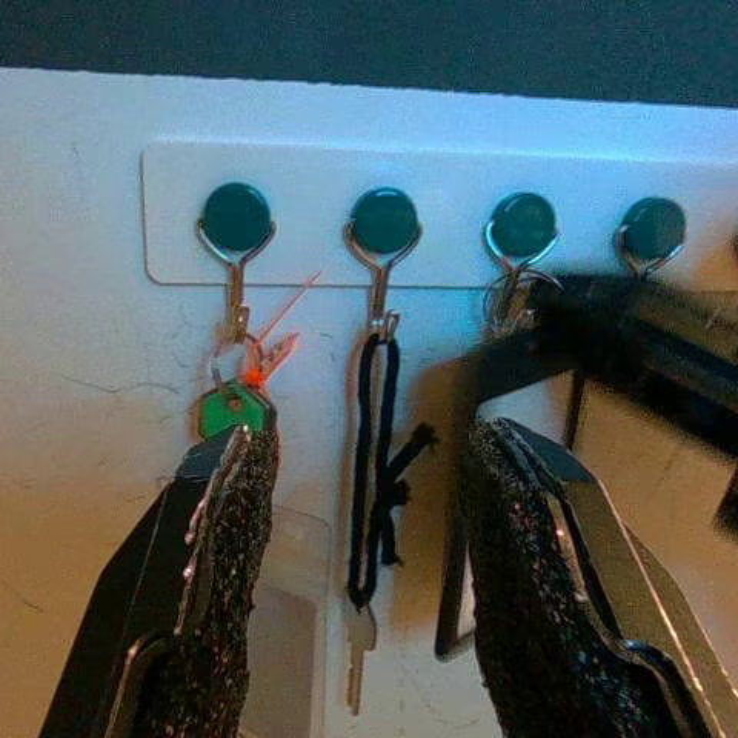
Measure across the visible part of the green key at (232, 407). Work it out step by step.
Physical span ≈ 1.7 cm
Edges: (200, 412), (270, 402)
Span in pixels = √((270 - 200)² + (412 - 402)²) = 71 px
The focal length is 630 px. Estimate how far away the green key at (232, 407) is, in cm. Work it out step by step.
Depth = focal length × physical span / span in pixels = 630 × 1.7 / 71 = 15.1 cm
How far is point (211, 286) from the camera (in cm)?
14.1
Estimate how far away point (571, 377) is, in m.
0.151
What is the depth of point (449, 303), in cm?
14.6
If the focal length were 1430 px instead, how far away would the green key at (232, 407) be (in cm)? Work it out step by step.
Depth = focal length × physical span / span in pixels = 1430 × 1.7 / 71 = 34.2 cm
